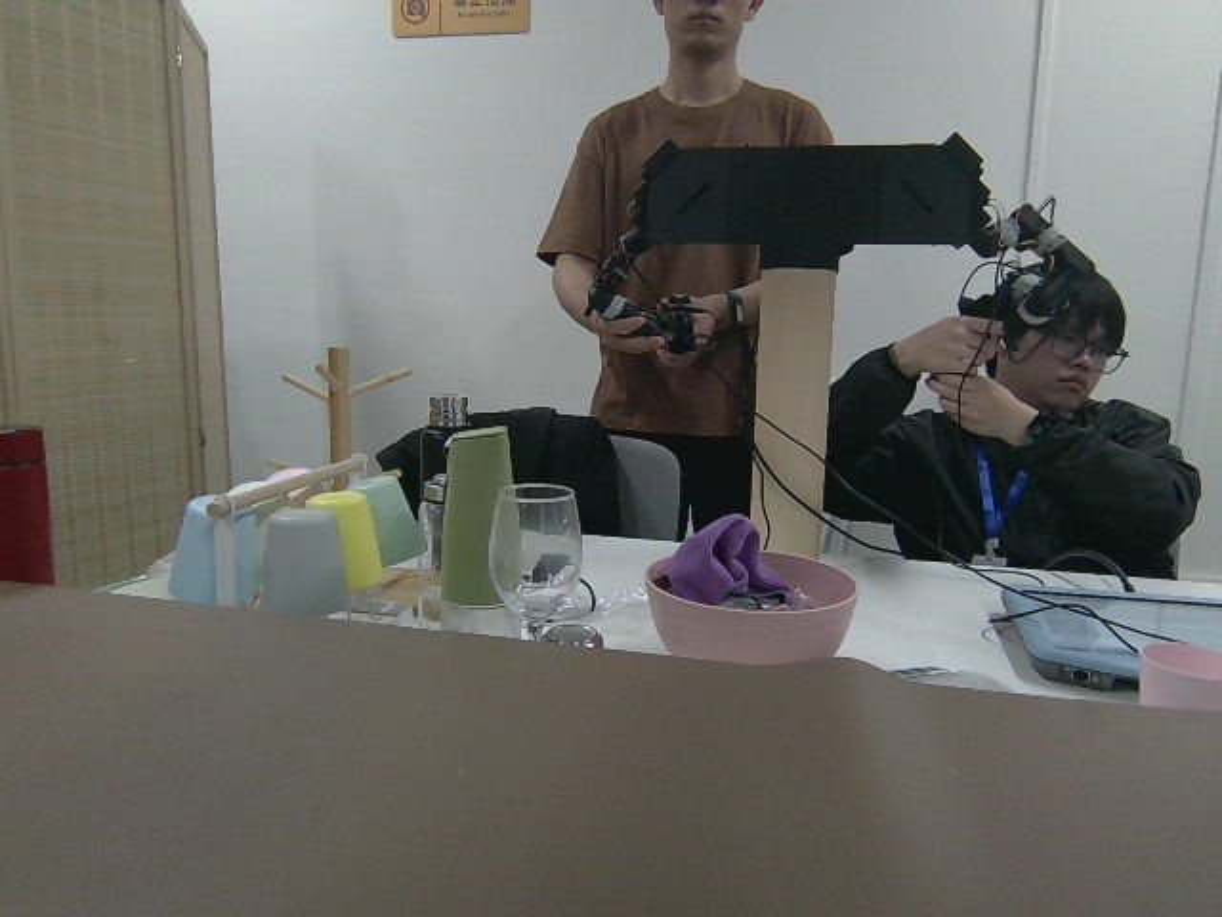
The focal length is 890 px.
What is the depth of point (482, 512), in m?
0.745
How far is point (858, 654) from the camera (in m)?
0.901
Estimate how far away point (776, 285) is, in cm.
115.2
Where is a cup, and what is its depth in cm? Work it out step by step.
Position in the image: (302, 554)
Endpoints: (264, 562), (342, 562)
Size in the image = 342 - 264 = 78 px
Physical size ~ 6.3 cm
Depth = focal length * physical size / size in the image = 890 * 6.3 / 78 = 71.9 cm
